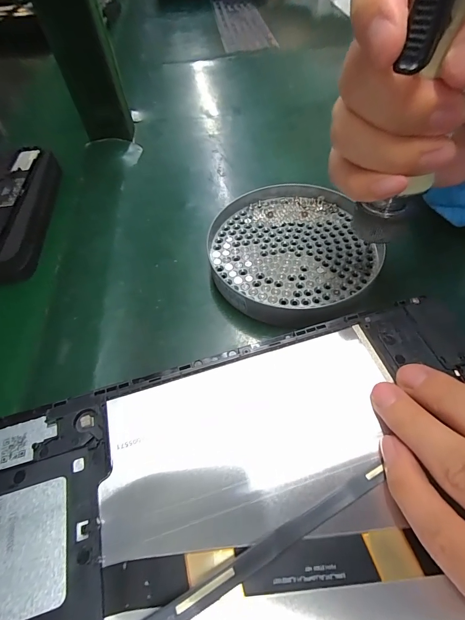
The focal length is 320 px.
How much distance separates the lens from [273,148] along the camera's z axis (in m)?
0.317

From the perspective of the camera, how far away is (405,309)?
0.167 meters

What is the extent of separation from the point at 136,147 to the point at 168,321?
0.709 feet

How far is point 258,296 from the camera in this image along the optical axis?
0.650 feet

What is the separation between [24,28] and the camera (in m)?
0.591

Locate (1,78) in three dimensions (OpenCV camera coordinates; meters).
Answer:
(-0.451, -0.453, 0.624)

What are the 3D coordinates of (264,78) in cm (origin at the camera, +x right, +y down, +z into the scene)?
(4.1, -29.9, 41.3)

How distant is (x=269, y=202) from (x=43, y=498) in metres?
0.225

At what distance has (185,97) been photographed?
39.5 cm

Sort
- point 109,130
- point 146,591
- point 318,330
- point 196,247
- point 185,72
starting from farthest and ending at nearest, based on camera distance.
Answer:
point 185,72 → point 109,130 → point 196,247 → point 318,330 → point 146,591

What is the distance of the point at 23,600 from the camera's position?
0.361 feet

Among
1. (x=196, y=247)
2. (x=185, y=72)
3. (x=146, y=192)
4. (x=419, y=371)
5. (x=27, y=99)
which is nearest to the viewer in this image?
(x=419, y=371)

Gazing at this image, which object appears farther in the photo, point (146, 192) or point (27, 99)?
point (27, 99)

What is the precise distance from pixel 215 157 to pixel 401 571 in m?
0.318

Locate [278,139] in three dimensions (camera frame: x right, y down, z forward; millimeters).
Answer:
(47, -171, 322)

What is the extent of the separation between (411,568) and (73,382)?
6.91 inches

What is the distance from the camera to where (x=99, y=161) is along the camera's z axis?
310mm

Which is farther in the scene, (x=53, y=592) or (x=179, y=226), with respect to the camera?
(x=179, y=226)

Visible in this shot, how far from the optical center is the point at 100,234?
0.830 feet

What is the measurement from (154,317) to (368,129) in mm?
153

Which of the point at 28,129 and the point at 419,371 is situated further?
the point at 28,129

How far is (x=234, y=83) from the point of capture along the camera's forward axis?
16.04 inches
